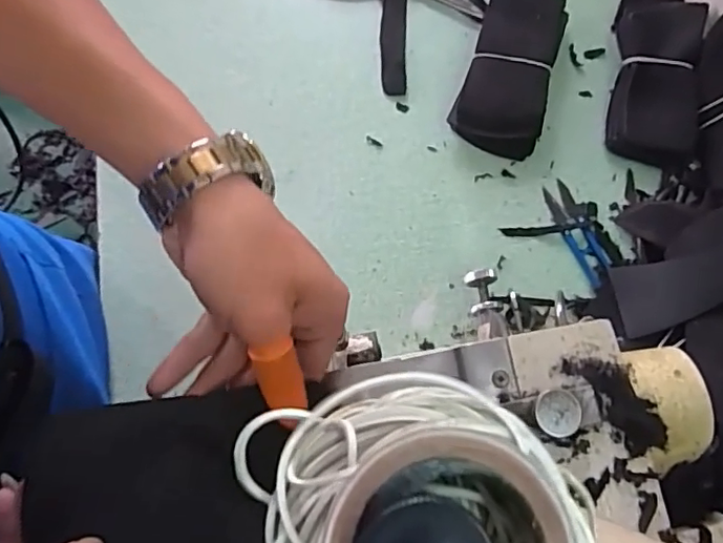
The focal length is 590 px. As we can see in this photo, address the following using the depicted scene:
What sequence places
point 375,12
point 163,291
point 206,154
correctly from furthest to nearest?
point 375,12 > point 163,291 > point 206,154

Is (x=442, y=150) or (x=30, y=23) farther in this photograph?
(x=442, y=150)

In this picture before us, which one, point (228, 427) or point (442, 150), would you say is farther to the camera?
point (442, 150)

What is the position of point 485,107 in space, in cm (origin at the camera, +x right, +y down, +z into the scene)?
(10.5, -13.7, 48.7)

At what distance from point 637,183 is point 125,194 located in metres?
0.44

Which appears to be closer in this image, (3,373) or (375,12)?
(3,373)

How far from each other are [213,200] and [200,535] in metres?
0.15

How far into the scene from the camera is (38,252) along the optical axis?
0.42m

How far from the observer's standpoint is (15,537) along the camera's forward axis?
0.28m

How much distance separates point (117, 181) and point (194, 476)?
329 mm

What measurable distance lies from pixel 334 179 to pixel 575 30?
0.26 meters

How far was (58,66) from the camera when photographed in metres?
0.28

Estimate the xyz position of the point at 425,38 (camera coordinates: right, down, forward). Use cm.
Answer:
(6.1, -21.4, 53.9)

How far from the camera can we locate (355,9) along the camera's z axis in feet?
1.81

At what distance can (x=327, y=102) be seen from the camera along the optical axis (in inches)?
20.82

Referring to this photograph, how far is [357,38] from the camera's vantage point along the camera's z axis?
0.54 meters

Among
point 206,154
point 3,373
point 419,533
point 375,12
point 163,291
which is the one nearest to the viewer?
point 419,533

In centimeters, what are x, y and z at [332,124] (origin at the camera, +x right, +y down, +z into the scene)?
(-2.3, -12.9, 52.3)

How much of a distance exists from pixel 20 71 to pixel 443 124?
12.54 inches

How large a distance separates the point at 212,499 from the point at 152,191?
0.14 meters

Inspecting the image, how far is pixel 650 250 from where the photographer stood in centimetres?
46.4

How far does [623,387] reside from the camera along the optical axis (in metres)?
0.30

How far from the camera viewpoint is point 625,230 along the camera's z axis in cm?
47.3
